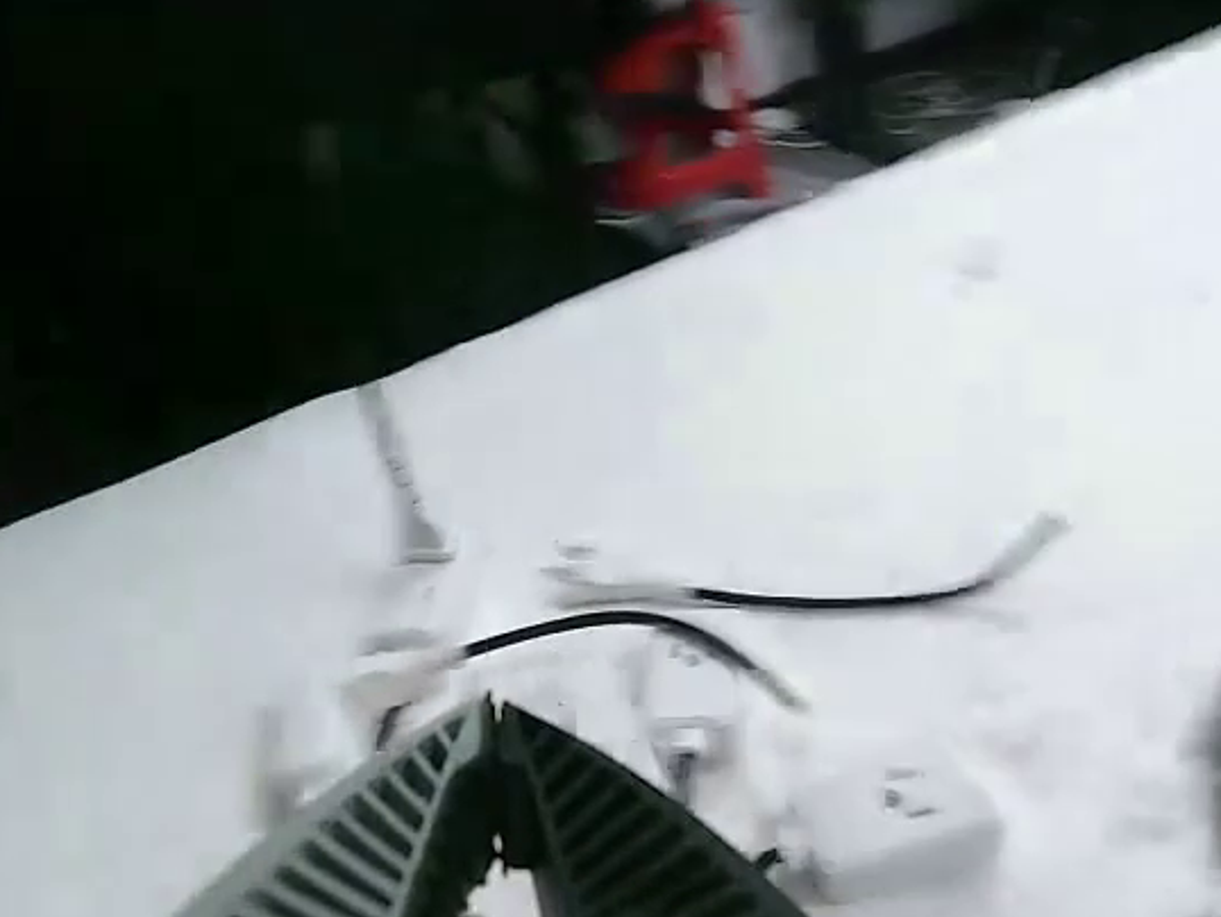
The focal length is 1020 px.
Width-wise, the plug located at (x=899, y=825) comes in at 47 mm.
